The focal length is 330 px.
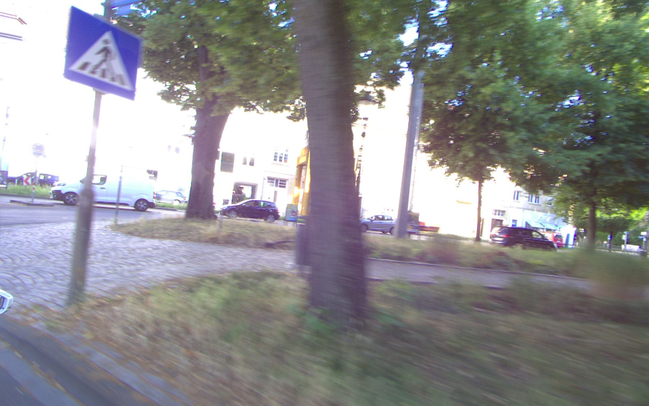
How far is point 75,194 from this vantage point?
17428mm

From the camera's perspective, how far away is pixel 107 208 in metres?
19.1

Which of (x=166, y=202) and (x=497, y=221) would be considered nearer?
(x=166, y=202)

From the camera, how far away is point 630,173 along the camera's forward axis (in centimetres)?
1387

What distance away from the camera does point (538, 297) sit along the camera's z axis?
4.46 meters

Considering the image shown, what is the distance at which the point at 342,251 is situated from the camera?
2.94m

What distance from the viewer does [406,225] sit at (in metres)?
12.6

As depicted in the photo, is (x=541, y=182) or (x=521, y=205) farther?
(x=521, y=205)

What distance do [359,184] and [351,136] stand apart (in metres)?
0.43

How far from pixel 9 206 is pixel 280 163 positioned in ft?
88.5

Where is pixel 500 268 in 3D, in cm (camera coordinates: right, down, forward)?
(420, 129, 801)

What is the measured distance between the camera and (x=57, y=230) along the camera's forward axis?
8404mm

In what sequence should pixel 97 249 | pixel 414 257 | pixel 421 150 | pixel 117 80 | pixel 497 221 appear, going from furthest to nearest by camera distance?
pixel 497 221, pixel 421 150, pixel 414 257, pixel 97 249, pixel 117 80

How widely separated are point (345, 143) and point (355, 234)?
787 mm

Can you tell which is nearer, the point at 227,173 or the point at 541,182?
the point at 227,173

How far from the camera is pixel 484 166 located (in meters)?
13.0

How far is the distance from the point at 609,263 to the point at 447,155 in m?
10.9

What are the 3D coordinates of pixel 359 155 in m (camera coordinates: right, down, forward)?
(0.31, -0.50, 3.11)

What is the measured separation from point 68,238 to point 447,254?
345 inches

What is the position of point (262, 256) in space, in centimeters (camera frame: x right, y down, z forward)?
(-134, 89, 701)

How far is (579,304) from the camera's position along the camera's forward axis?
14.2 feet

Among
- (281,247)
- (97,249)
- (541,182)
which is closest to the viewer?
(97,249)

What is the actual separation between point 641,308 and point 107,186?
21.2 meters
